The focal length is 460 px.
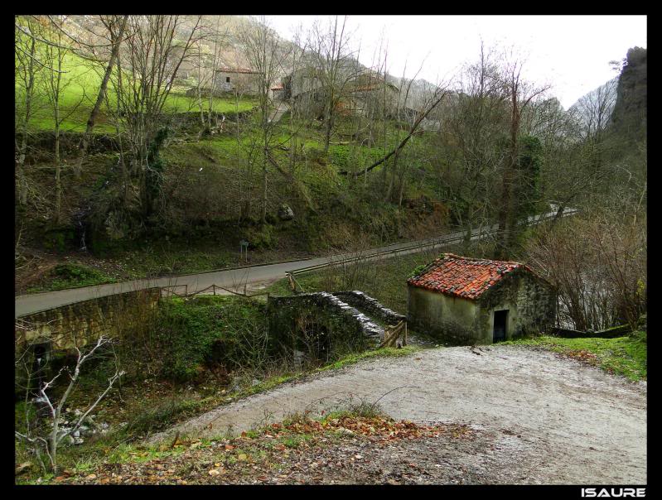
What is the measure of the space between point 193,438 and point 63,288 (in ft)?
47.4

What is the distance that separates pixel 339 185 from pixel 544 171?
14.5 m

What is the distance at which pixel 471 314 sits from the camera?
16.0 m

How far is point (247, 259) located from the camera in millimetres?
26234

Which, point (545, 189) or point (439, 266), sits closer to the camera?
point (439, 266)

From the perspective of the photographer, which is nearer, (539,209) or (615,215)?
(615,215)

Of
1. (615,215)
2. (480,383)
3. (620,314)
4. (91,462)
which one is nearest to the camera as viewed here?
(91,462)

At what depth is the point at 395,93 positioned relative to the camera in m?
43.4

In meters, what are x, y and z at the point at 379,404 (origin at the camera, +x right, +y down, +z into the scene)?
(0.93, 2.94, 8.79)

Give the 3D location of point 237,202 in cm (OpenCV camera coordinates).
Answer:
(-580, -295, 2864)

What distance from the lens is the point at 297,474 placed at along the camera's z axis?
16.1 feet

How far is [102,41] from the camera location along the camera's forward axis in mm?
27688

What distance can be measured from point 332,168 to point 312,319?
21224 millimetres

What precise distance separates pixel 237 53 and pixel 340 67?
10.9 m

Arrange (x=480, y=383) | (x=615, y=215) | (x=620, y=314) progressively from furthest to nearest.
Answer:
(x=615, y=215), (x=620, y=314), (x=480, y=383)

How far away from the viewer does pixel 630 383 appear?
9.93 metres

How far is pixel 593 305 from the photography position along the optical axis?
17.9 m

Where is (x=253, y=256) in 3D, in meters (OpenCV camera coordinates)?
(-4.47, 0.36, 26.83)

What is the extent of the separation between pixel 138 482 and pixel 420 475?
291 centimetres

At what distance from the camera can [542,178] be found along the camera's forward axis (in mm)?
31797

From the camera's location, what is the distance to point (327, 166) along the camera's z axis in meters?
35.9

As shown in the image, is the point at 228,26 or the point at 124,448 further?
the point at 228,26

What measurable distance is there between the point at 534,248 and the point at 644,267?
6638mm
